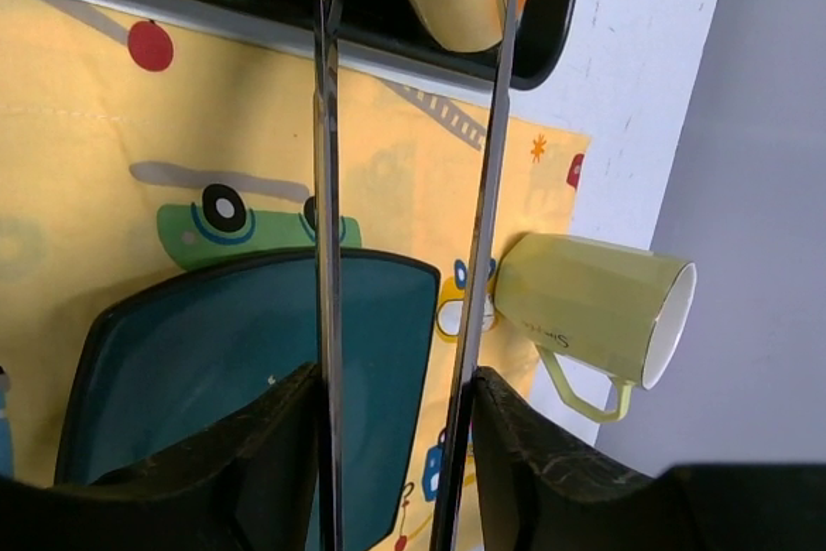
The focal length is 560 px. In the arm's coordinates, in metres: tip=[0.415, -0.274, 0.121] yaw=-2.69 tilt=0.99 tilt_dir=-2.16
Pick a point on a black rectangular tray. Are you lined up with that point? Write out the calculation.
Black rectangular tray: at (379, 16)
Going straight down, the gripper lands at: (224, 303)
Offset right in the picture ≈ 0.082 m
Offset up in the picture ≈ 0.091 m
Picture right, in the arm's axes = (cos(yaw), sin(yaw)) = (cos(-2.69), sin(-2.69)) = (-0.900, -0.436)
Picture up, in the arm's axes = (-sin(yaw), cos(yaw)) = (0.436, -0.900)
Move = offset right × picture right + offset up × picture up = 0.082 × (-0.900, -0.436) + 0.091 × (0.436, -0.900) = (-0.034, -0.118) m
Target = tip + move = (0.415, -0.274) + (-0.034, -0.118) = (0.381, -0.392) m
Length of the move = √((-0.034)² + (-0.118)²) = 0.123 m
Lined up (within 0.02 m)? 0.123 ≥ 0.02, so no
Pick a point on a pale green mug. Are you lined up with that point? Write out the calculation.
Pale green mug: at (605, 305)
Going straight down, the gripper lands at: (224, 303)
Offset right in the picture ≈ 0.205 m
Offset up in the picture ≈ -0.057 m
Picture right, in the arm's axes = (cos(yaw), sin(yaw)) = (cos(-2.69), sin(-2.69)) = (-0.900, -0.436)
Picture up, in the arm's axes = (-sin(yaw), cos(yaw)) = (0.436, -0.900)
Move = offset right × picture right + offset up × picture up = 0.205 × (-0.900, -0.436) + (-0.057) × (0.436, -0.900) = (-0.209, -0.038) m
Target = tip + move = (0.415, -0.274) + (-0.209, -0.038) = (0.206, -0.312) m
Length of the move = √((-0.209)² + (-0.038)²) = 0.212 m
Lined up (within 0.02 m)? 0.212 ≥ 0.02, so no
